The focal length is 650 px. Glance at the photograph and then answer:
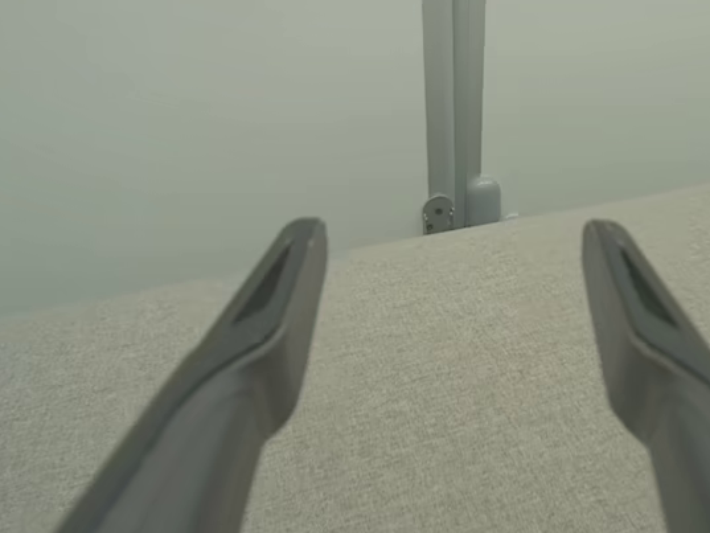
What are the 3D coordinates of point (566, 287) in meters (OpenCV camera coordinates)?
(0.112, 0.011, 0.335)

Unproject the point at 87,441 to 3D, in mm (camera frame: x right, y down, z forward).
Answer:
(-106, 69, 280)

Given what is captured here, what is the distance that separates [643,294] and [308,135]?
57.5 centimetres

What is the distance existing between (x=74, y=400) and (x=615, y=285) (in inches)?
10.64

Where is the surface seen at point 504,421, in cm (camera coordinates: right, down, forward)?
(6.0, 6.2, 26.0)

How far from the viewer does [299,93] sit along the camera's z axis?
2.027 ft

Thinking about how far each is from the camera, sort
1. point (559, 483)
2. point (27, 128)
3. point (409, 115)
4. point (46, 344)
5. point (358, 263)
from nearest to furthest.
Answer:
point (559, 483), point (46, 344), point (358, 263), point (27, 128), point (409, 115)

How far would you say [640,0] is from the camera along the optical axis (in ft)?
2.104

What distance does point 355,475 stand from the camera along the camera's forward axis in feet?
0.814

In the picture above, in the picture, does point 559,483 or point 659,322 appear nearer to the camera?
point 659,322

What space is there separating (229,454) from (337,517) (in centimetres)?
17.3

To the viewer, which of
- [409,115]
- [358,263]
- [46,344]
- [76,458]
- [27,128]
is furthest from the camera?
[409,115]

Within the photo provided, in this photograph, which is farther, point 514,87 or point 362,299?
point 514,87

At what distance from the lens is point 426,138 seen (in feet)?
2.200

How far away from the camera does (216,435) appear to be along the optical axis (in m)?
0.073

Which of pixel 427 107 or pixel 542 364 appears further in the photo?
pixel 427 107

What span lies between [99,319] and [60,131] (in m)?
0.303

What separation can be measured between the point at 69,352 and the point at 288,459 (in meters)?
0.143

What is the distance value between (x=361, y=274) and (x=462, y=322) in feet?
0.259

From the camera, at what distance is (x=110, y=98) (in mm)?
588

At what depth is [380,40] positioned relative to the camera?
1.985 feet

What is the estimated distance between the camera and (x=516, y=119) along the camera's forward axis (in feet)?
2.268

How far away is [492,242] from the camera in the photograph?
395 mm
